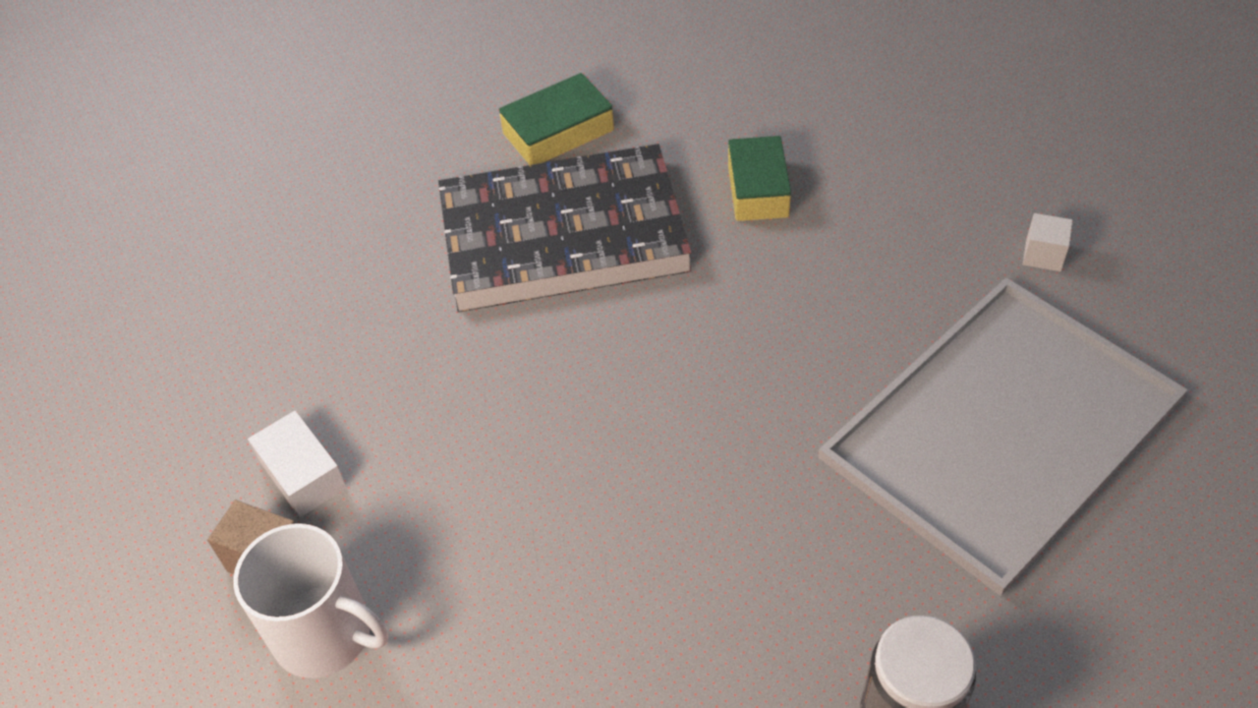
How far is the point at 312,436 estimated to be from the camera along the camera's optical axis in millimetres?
1186

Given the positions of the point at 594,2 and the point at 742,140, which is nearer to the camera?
the point at 742,140

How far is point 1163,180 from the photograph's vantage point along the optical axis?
1386 mm

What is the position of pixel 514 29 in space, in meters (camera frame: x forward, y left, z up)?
(1.606, 0.145, 0.412)

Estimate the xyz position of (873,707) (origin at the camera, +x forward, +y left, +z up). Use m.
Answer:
(0.980, -0.189, -0.273)

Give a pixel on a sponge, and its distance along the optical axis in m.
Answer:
(759,178), 1.364 m

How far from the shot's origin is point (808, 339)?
4.185 ft

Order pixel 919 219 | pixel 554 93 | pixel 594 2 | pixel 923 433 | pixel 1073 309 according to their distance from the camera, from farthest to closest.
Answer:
pixel 594 2, pixel 554 93, pixel 919 219, pixel 1073 309, pixel 923 433

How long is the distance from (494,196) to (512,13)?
0.361 meters

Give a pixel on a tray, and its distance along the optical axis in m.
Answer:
(1001, 432), 1.192 m

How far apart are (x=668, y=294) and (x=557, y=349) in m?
0.133

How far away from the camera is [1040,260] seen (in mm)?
1310

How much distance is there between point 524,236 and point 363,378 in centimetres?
22.6

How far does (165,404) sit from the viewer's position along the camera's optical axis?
1.266 metres

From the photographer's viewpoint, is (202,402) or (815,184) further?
(815,184)

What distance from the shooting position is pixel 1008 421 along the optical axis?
1199 millimetres

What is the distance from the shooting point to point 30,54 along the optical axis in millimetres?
1624

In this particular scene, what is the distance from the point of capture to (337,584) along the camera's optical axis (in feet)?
3.320

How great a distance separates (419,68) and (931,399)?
2.503 ft
